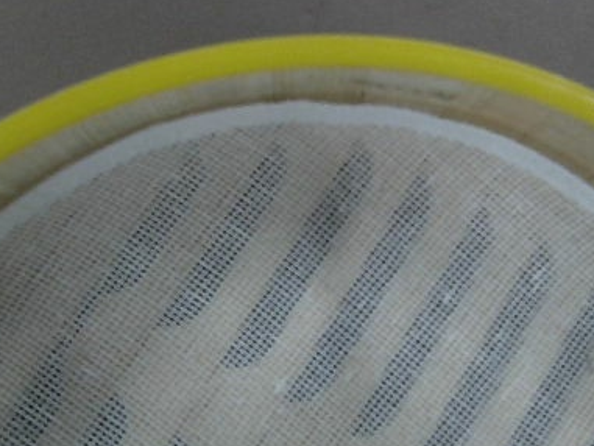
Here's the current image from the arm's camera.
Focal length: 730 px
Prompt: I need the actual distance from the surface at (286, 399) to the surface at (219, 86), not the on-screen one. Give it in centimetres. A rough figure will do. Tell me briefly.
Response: ~7 cm

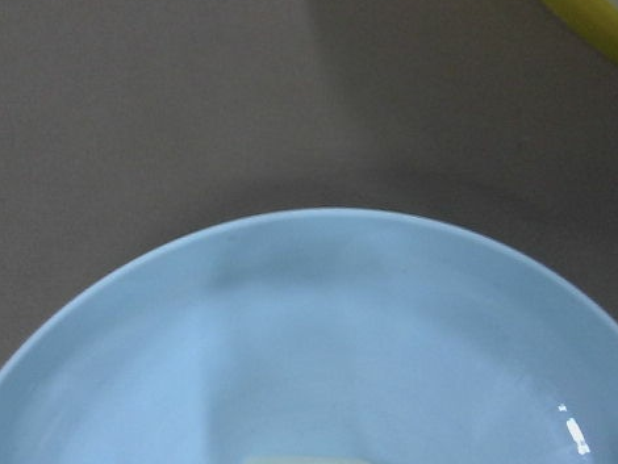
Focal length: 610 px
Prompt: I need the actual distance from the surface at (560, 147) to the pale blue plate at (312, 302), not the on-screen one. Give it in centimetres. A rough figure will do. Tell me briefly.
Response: ~8 cm

